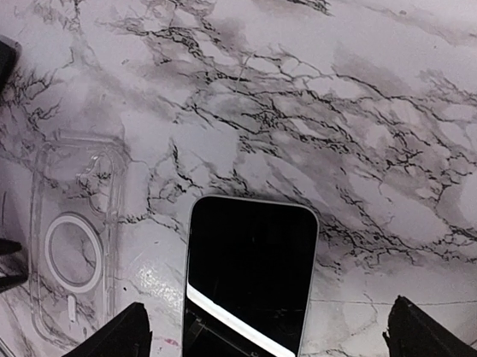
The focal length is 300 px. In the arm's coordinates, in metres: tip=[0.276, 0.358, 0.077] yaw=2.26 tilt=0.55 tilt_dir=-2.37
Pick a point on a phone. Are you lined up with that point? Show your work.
Phone: at (251, 248)
Where the gripper would land: (273, 277)
Offset right in the image ≈ -0.011 m
Offset up in the image ≈ 0.016 m
Image right, in the arm's axes = (cos(yaw), sin(yaw)) = (cos(2.26), sin(2.26)) = (-0.636, 0.772)
Image up, in the arm's axes = (-sin(yaw), cos(yaw)) = (-0.772, -0.636)
Move = offset right × image right + offset up × image up = -0.011 × (-0.636, 0.772) + 0.016 × (-0.772, -0.636) = (-0.005, -0.019) m
Goal = tip + move = (0.276, 0.358) + (-0.005, -0.019) = (0.271, 0.339) m
Distance to move = √((-0.005)² + (-0.019)²) = 0.01965 m
Lined up (within 0.02 m)? 0.01965 < 0.02, so yes
